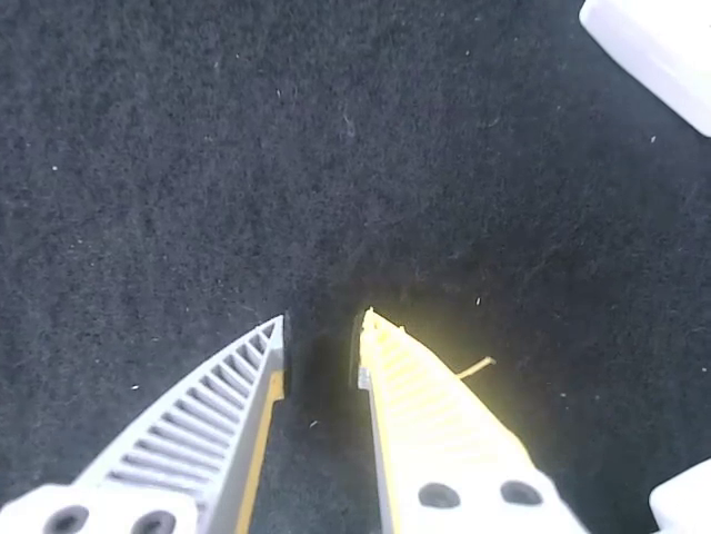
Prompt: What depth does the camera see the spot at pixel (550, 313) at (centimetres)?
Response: 12.9 centimetres

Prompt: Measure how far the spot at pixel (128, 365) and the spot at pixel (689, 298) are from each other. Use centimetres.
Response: 14.4 centimetres

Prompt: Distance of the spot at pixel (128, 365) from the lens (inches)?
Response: 5.1 inches

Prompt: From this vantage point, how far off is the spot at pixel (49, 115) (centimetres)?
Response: 13.6 centimetres

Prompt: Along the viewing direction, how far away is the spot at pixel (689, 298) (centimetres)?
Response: 12.8 centimetres

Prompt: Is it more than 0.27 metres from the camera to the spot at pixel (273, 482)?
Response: Nope

